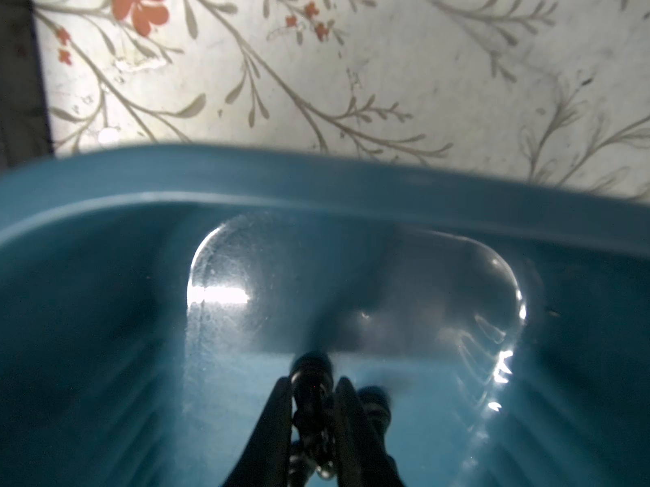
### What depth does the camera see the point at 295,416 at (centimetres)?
That's 8.7 centimeters.

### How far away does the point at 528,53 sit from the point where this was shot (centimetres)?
Roughly 8.5 centimeters from the viewpoint.

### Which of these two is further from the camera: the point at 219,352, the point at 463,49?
It would be the point at 219,352.

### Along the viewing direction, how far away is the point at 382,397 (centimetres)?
11.7 centimeters from the camera.

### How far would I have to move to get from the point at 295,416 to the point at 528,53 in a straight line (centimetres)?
12.8 centimeters or so.

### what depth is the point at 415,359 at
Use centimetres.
I'd estimate 11.3 centimeters.

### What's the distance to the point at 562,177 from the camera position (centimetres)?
The point at 562,177 sits about 9.8 centimeters away.

